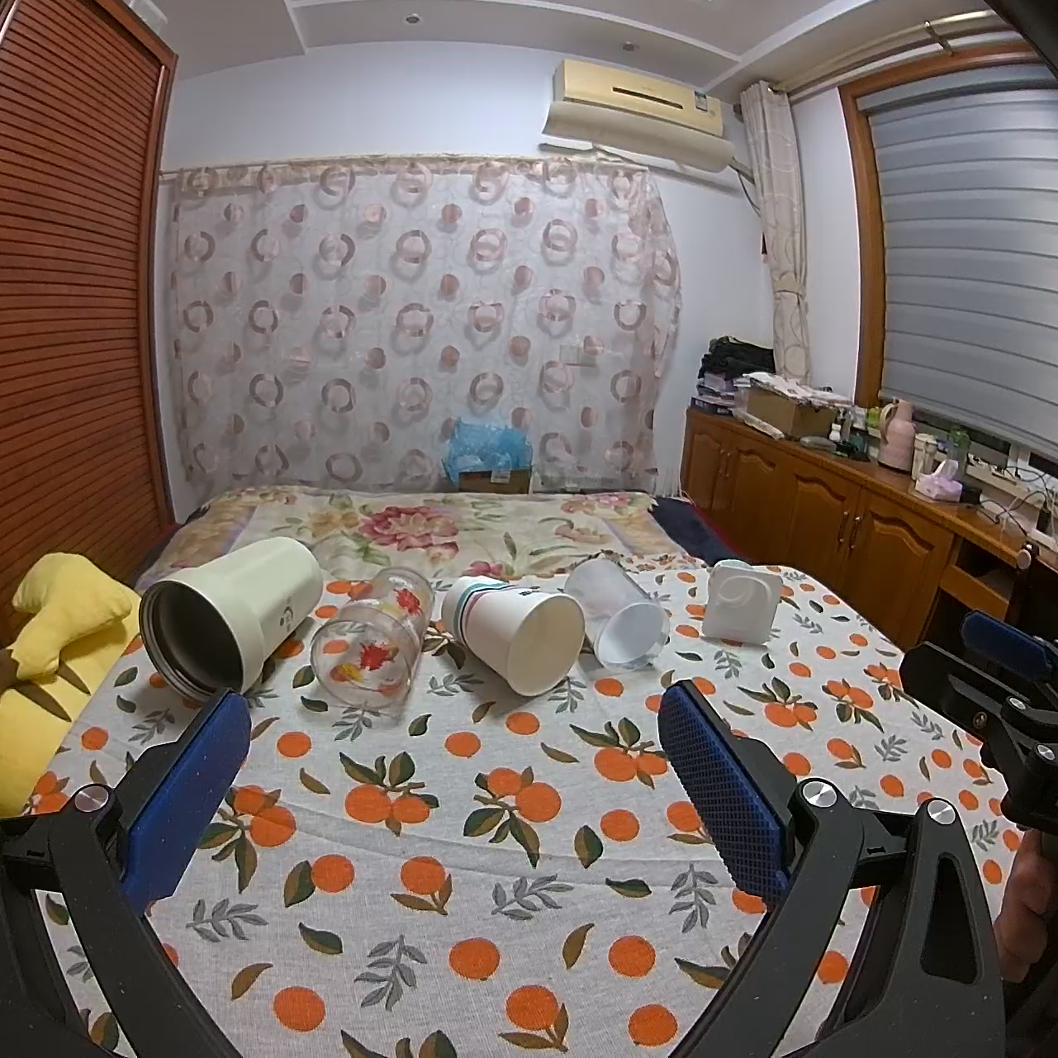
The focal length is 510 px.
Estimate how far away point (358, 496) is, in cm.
154.4
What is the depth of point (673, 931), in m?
0.163
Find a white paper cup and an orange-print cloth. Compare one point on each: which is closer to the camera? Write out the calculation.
White paper cup: pixel (528, 634), depth ≈ 30.5 cm
Orange-print cloth: pixel (472, 870), depth ≈ 20.5 cm
Depths: 20.5 < 30.5
Closer to the camera: orange-print cloth
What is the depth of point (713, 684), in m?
0.330
